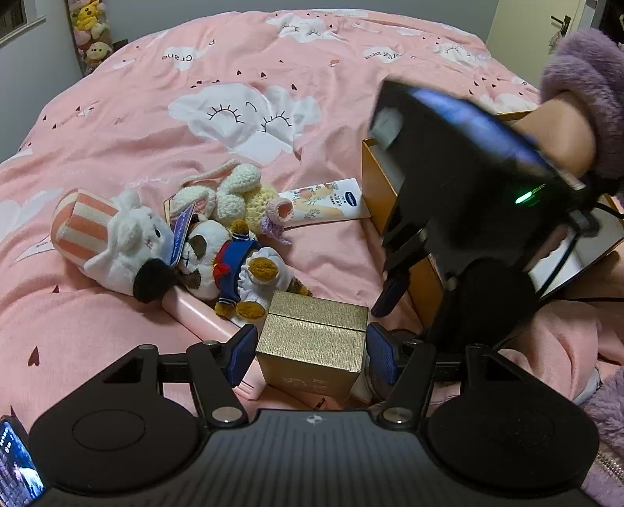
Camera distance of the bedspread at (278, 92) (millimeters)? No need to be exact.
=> about 428 mm
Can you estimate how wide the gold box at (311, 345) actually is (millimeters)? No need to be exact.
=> about 54 mm
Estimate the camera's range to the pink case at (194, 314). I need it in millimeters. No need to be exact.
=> about 230 mm
